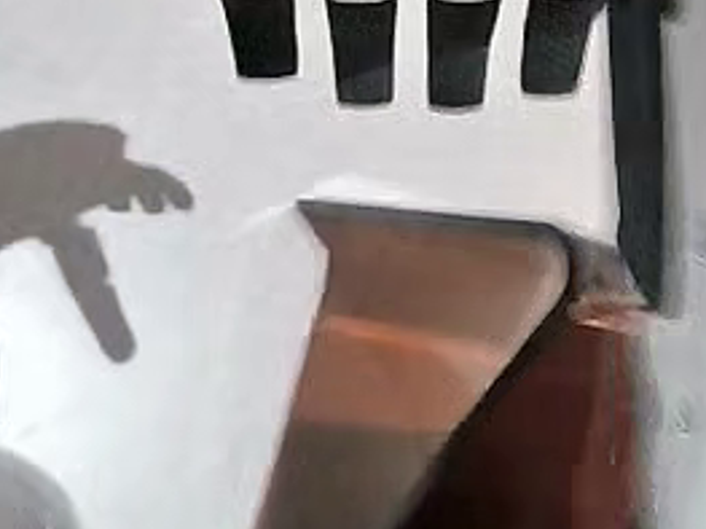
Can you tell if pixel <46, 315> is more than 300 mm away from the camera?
Yes.
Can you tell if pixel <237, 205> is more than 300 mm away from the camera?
Yes.
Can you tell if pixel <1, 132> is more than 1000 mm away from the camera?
No.
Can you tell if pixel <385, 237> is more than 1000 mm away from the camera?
No.
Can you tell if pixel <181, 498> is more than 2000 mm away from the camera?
No.
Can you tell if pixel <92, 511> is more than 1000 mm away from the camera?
No.
